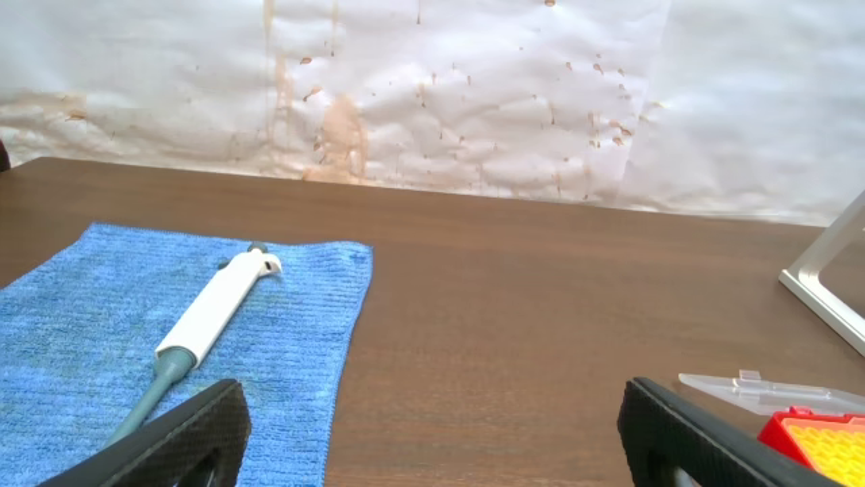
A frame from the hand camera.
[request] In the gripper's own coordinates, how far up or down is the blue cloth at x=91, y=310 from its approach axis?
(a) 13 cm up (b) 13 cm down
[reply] (b)
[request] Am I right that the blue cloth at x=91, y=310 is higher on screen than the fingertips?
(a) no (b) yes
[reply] (b)
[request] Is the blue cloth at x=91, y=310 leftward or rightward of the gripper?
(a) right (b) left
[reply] (b)
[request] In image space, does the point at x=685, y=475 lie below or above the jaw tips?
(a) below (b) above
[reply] (a)
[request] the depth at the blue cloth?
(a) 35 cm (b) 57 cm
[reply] (a)
